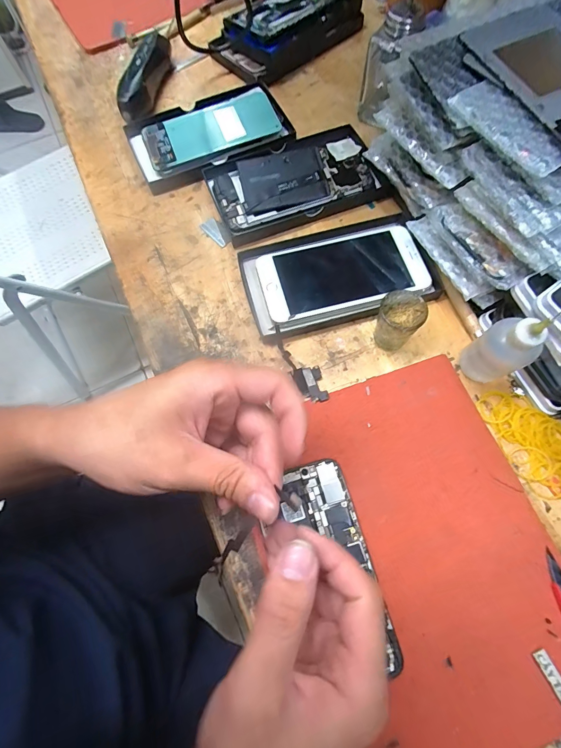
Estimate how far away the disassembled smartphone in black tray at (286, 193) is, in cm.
38.4
